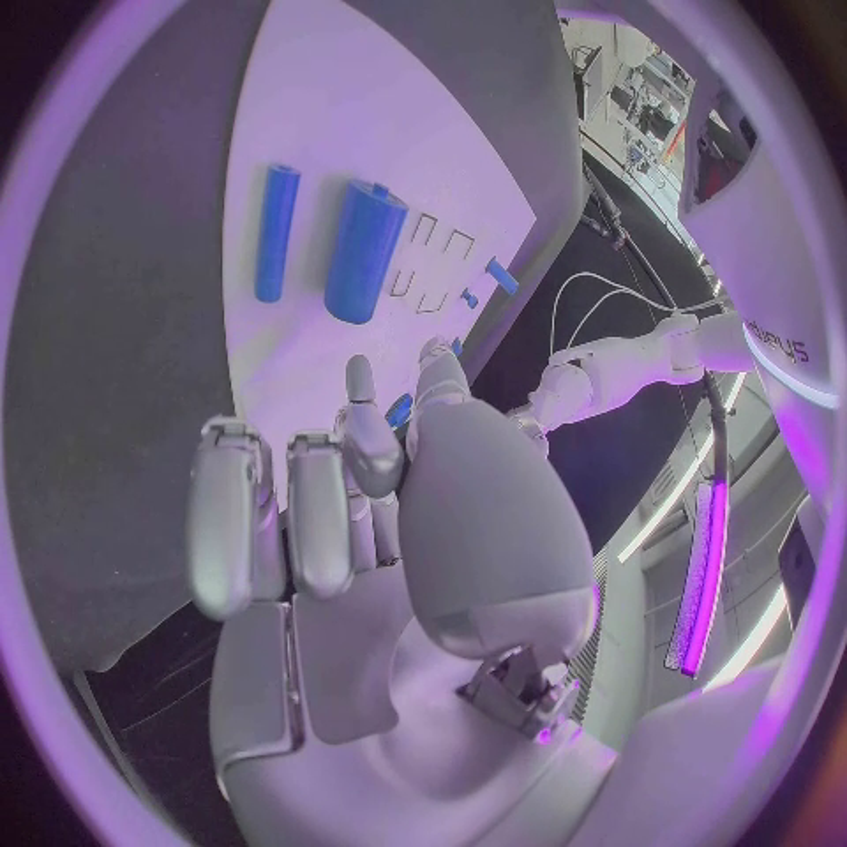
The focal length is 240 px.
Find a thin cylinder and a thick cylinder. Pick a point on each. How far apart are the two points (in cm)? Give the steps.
Thin cylinder: pixel (277, 230), depth ≈ 8.1 cm
Thick cylinder: pixel (367, 249), depth ≈ 10.2 cm
Difference across the image ≈ 3.7 cm
Depth difference = 10.2 − 8.1 = 2.1 cm
Distance = √(difference across the image² + depth difference²) = √(3.7² + 2.1²) = 4.3 cm
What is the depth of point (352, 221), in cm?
9.5
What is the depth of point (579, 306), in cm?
60.2
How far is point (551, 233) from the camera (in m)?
0.38
